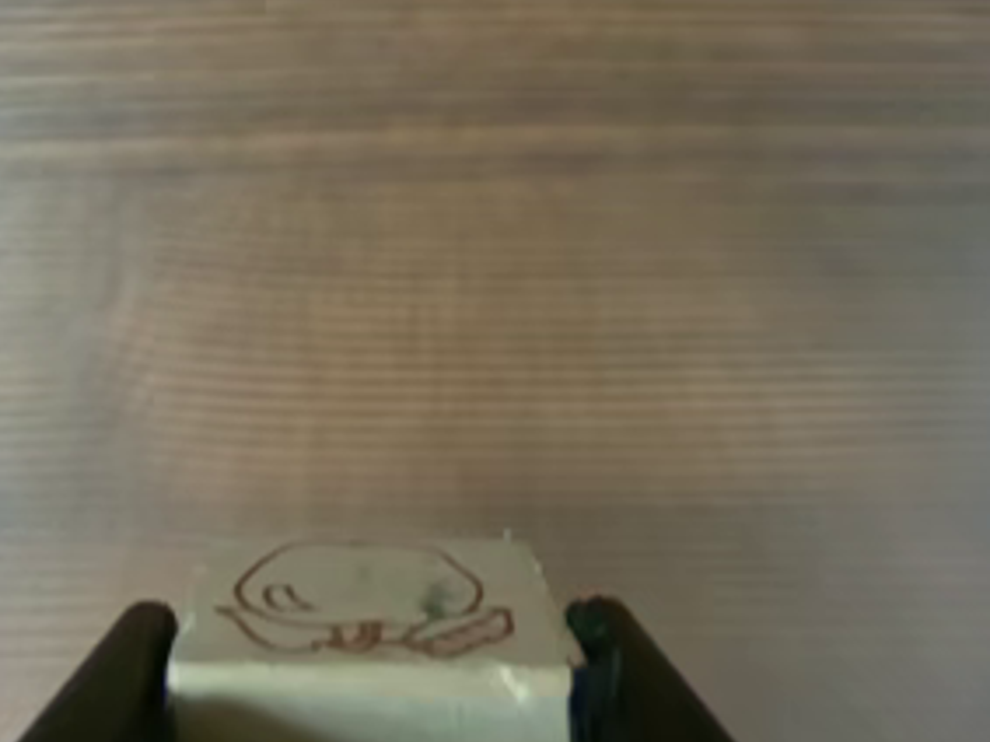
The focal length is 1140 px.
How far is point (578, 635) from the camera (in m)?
0.085
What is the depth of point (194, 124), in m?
0.155
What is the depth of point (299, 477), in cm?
15.8
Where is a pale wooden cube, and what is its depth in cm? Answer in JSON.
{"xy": [372, 659], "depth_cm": 8.2}
